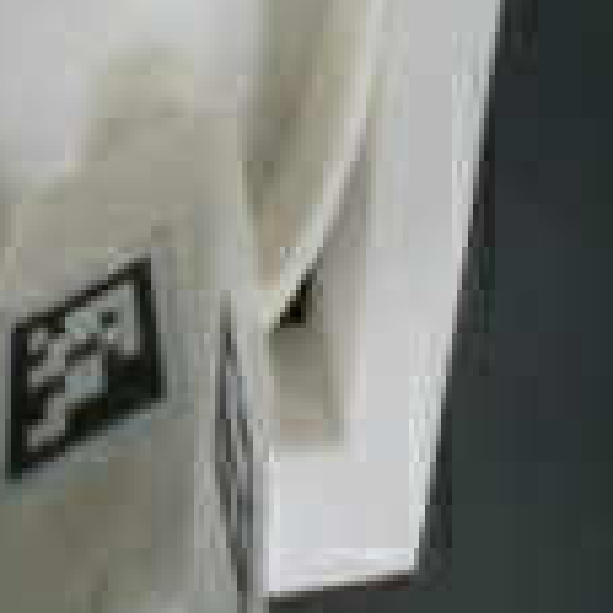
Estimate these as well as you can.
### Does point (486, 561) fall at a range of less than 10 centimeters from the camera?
no

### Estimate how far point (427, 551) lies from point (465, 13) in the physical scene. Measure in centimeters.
9.8

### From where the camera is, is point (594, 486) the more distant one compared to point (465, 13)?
yes

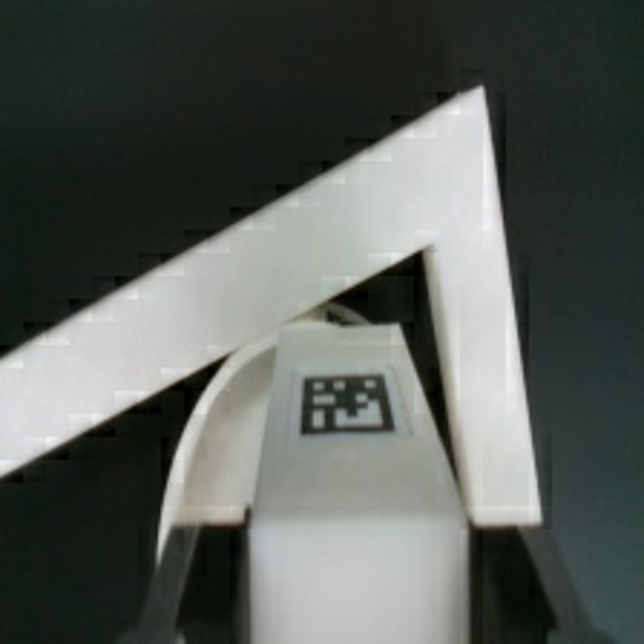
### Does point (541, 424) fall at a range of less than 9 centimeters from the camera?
no

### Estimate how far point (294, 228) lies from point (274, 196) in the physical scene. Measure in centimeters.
3.1

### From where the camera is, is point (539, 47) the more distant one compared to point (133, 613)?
no

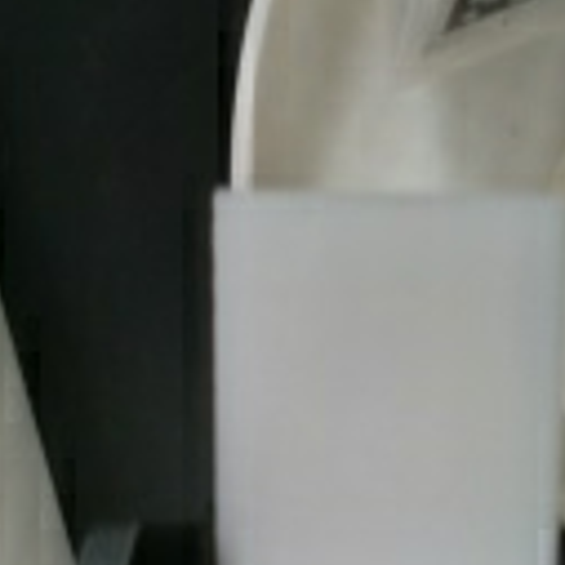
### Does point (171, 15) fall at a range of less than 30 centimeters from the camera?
yes

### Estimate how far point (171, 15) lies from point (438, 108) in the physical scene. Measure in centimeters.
6.2

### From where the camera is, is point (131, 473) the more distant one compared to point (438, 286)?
yes

